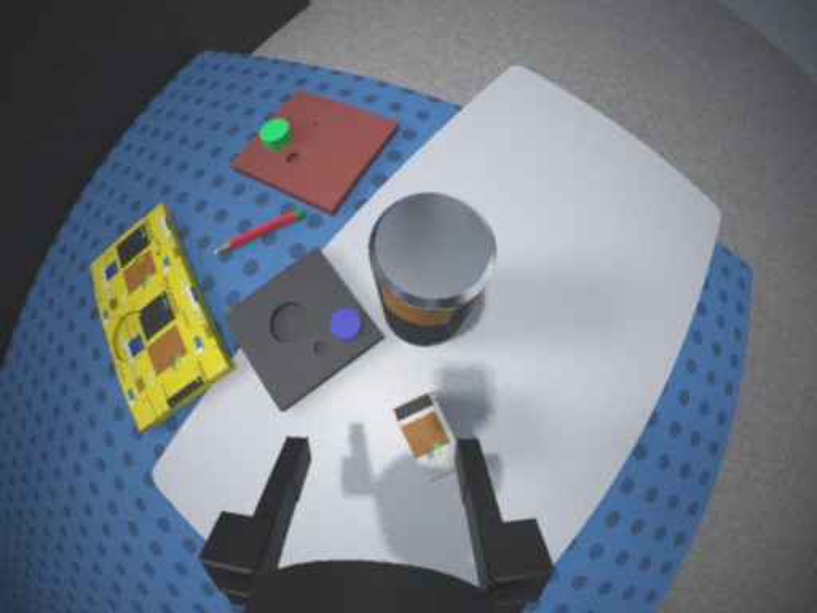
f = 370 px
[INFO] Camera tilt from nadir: 15°
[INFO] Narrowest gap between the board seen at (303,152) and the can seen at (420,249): 9 cm
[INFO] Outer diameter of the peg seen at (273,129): 3 cm
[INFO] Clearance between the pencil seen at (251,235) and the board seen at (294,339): 4 cm
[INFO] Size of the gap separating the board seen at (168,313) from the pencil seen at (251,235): 3 cm
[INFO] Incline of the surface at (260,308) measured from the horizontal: 0°
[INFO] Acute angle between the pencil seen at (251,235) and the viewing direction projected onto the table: 68°
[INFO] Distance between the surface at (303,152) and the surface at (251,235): 10 cm
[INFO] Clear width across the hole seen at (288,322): 3 cm
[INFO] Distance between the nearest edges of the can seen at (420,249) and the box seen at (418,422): 4 cm
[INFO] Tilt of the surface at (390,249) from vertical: 90°
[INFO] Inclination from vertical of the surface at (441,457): 90°
